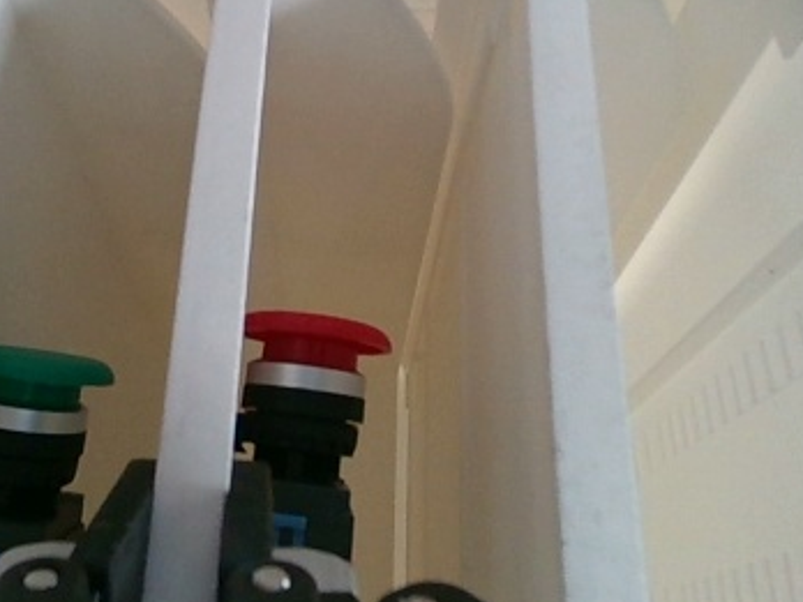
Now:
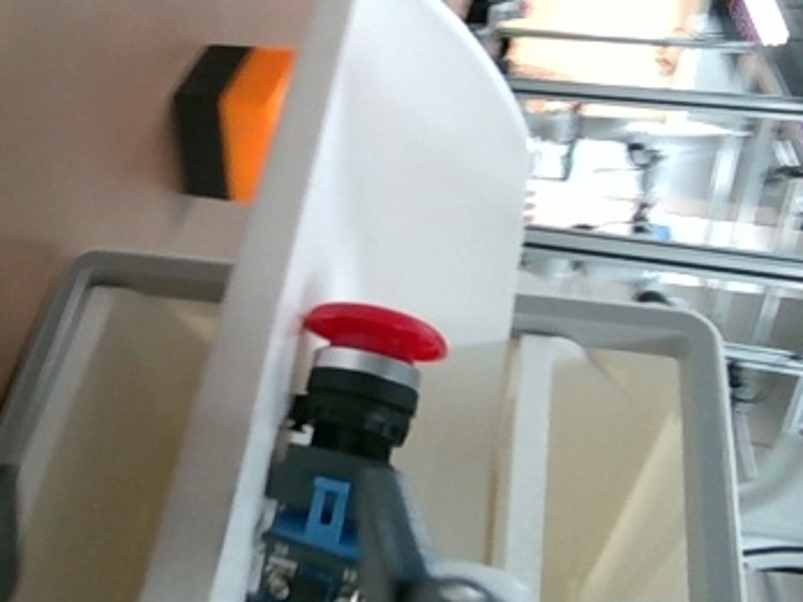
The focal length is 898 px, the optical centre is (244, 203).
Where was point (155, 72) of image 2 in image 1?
out of view
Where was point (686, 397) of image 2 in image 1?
out of view
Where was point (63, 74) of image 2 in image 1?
out of view
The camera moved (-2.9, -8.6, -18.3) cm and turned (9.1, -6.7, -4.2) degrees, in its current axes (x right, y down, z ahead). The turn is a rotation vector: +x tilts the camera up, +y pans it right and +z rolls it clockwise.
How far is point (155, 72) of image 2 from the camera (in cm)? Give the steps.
Match in image 1: out of view, so can't triangulate
Depth by eye ≈ 50.9 cm
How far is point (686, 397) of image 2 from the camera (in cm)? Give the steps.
Match in image 1: out of view, so can't triangulate
Depth by eye ≈ 35.7 cm
